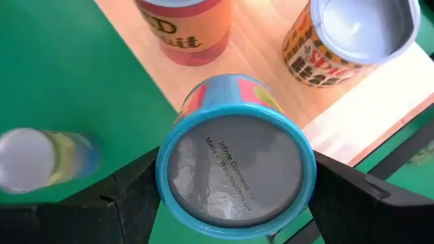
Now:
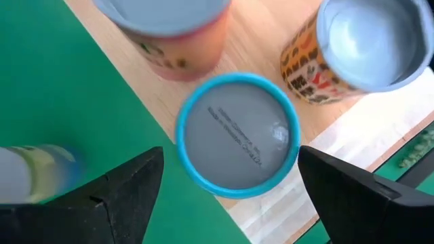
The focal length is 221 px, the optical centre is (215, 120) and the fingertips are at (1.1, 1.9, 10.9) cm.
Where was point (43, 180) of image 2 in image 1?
[64, 162]
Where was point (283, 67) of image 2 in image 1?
[285, 52]
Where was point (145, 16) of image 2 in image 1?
out of view
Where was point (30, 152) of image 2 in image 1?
[55, 135]
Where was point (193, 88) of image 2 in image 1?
[202, 71]
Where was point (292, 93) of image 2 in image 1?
[293, 76]
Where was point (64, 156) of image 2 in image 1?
[84, 143]
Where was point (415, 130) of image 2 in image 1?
[414, 111]
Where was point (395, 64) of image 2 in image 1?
[386, 40]
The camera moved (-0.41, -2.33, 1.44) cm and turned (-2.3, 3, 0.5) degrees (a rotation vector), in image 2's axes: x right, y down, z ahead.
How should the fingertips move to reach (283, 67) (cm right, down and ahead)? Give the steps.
In image 1: (285, 52)
Lens distortion: small
With the camera's turn undone = (285, 52) rotated by (2.3, -3, -0.5) degrees = (273, 43)
Shift in y = 43 - 67 = -24 px
Pixels from centre = 43 - 120 = -77 px
Depth = (focal length * move down - pixels from centre * move ahead) / shift = (221 * (-2.33) - (-77) * 1.44) / (-24) = (-514.93 - (-110.88)) / (-24) = -404.05 / (-24) = 16.8 cm
Right of the camera = (x - centre x) * depth / focal length = (283 - 215) * 16.8 / 221 = 5.2 cm
Down from the camera = (y - centre y) * depth / focal length = (67 - 120) * 16.8 / 221 = -4.0 cm
Offset = (right, down, depth) - fingertips = (5.2, -4.0, 16.8) - (1.1, 1.9, 10.9) = (4.1, -5.9, 5.9) cm
Between the fingers? no
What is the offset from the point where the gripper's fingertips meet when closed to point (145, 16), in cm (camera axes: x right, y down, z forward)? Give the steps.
In image 1: out of view, so can't triangulate
Estimated depth ≈ 8.9 cm
Right of the camera = (x - centre x) * depth / focal length = (145 - 215) * 8.9 / 221 = -2.8 cm
Down from the camera = (y - centre y) * depth / focal length = (16 - 120) * 8.9 / 221 = -4.2 cm
Offset = (right, down, depth) - fingertips = (-2.8, -4.2, 8.9) - (1.1, 1.9, 10.9) = (-3.9, -6.1, -2.0) cm
Between the fingers? no
